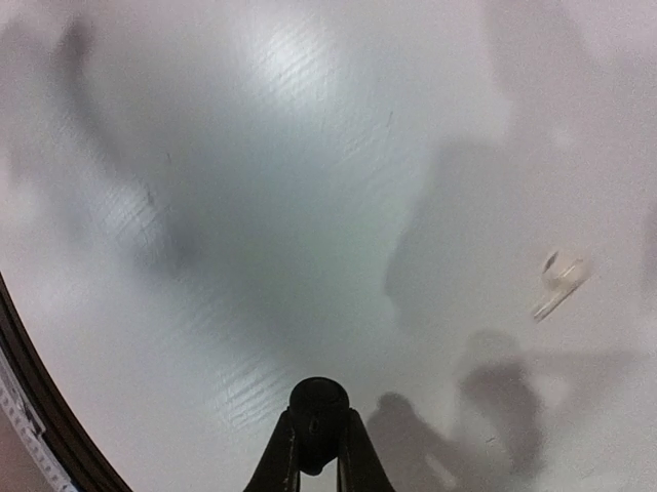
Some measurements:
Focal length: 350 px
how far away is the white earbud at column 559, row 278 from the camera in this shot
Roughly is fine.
~12 cm

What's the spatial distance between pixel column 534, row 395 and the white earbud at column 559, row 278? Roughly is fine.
~5 cm

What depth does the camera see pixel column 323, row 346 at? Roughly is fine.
~15 cm

